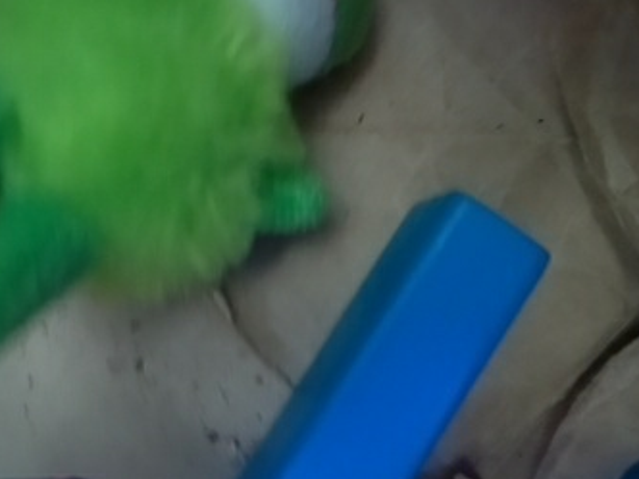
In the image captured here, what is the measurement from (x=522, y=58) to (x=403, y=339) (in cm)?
6.0

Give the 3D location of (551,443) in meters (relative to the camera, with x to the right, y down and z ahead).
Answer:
(0.042, 0.037, 0.110)

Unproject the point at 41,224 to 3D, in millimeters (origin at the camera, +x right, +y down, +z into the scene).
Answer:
(-28, -2, 66)

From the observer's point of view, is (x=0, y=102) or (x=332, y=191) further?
(x=332, y=191)

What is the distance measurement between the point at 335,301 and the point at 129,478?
0.044 m

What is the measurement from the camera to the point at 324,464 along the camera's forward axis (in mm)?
77

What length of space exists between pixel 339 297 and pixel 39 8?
62mm

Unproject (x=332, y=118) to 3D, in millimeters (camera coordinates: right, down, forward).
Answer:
(2, -21, 111)

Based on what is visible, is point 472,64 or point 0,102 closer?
point 0,102

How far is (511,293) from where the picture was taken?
0.080 m

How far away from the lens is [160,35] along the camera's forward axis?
0.068m

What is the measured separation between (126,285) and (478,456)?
0.069 m

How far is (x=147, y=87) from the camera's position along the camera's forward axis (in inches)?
2.66

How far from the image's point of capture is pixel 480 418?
10.9 centimetres

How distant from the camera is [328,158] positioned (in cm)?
11.0

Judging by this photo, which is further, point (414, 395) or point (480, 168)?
point (480, 168)

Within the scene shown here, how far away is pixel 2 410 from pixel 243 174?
0.193 ft

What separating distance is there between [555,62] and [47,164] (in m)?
0.083

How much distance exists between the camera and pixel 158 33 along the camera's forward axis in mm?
68

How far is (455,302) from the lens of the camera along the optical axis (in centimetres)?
8.0

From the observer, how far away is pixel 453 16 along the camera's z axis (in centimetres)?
11.1
